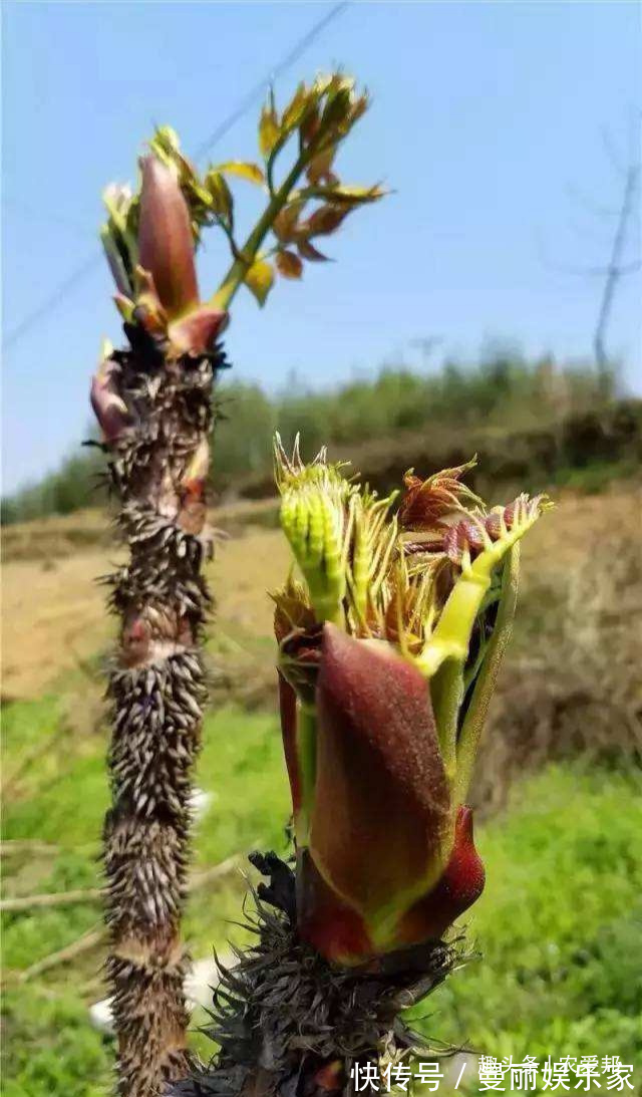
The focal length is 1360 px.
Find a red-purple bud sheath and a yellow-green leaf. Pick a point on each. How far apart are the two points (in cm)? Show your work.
Red-purple bud sheath: pixel (376, 776), depth: about 21.5 cm
Yellow-green leaf: pixel (346, 195), depth: about 39.8 cm
Gap in the image plane: about 13.9 cm
Depth gap = 39.8 - 21.5 = 18.3 cm
Distance = sqrt(gap in the image plane^2 + depth gap^2) = sqrt(13.9^2 + 18.3^2) = 23.0 cm
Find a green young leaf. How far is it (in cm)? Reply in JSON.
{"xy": [487, 674], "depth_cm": 23.0}
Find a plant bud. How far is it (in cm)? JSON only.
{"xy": [167, 238], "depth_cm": 36.8}
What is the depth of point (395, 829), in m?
0.217
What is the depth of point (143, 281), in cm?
37.2
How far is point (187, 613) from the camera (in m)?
0.385
